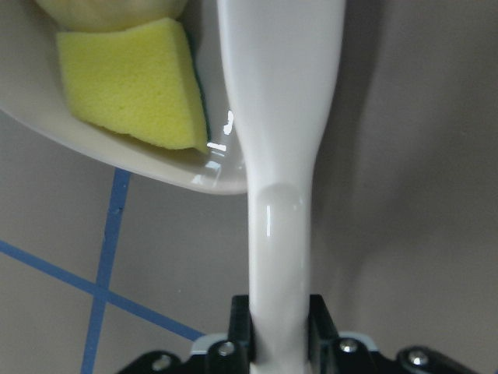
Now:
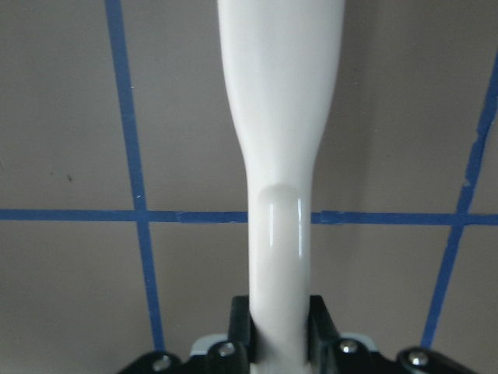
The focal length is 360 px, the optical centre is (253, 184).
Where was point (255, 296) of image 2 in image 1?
moved
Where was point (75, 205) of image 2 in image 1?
out of view
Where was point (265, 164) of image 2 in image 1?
moved
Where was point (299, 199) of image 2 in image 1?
moved
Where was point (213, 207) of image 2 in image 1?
out of view
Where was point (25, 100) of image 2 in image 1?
[402, 285]
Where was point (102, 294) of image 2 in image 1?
out of view
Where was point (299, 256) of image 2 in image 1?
moved
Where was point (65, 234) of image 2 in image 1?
out of view
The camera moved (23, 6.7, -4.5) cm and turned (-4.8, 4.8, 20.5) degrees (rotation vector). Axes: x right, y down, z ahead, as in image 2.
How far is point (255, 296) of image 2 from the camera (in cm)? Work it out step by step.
In image 1: it moved, so can't triangulate
Depth by eye ≈ 13.5 cm
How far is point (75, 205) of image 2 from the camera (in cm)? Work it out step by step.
In image 1: out of view, so can't triangulate
Depth by eye ≈ 27.8 cm
